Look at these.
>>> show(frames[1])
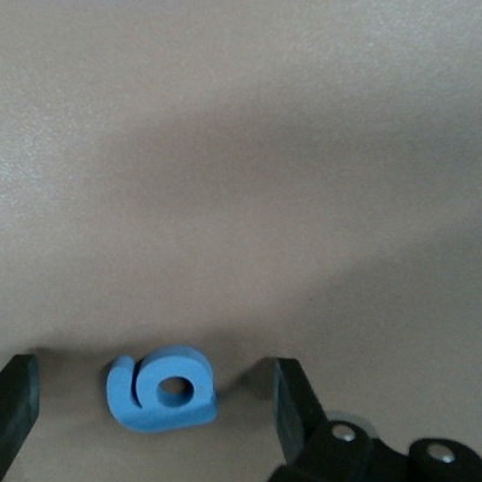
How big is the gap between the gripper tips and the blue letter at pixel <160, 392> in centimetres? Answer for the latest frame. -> Around 1.8 centimeters, I'd say.
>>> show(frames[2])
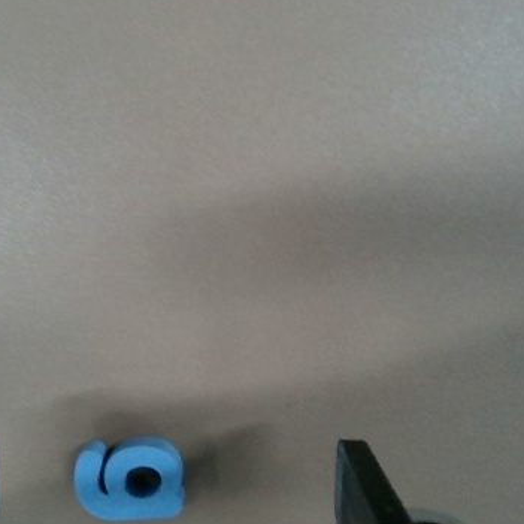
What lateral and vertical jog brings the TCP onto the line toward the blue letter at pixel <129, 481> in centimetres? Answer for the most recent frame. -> 1.3 centimeters left and 1.2 centimeters down, roughly.
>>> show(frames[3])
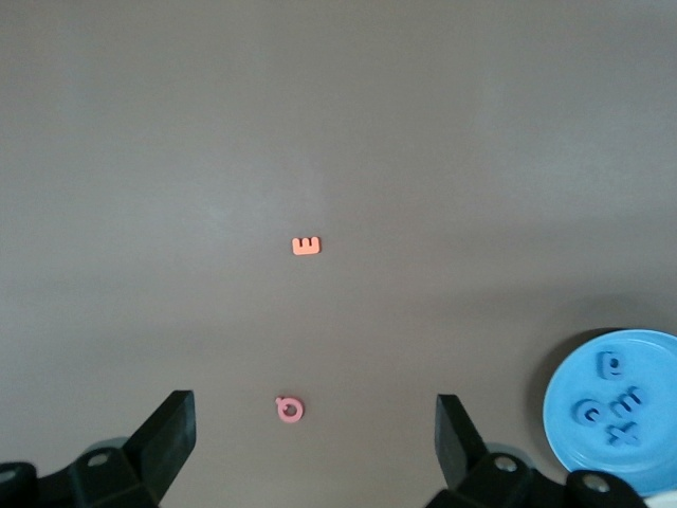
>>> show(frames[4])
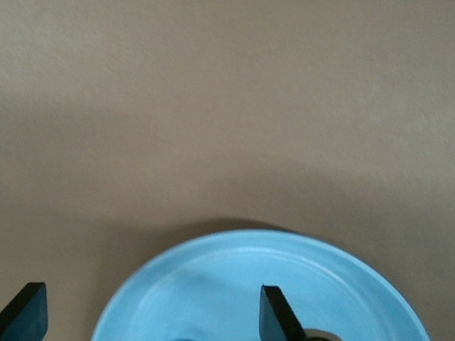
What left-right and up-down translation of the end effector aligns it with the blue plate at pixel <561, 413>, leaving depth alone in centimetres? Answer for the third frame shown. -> 27.1 centimeters right and 15.0 centimeters down to line up with the blue plate at pixel <561, 413>.
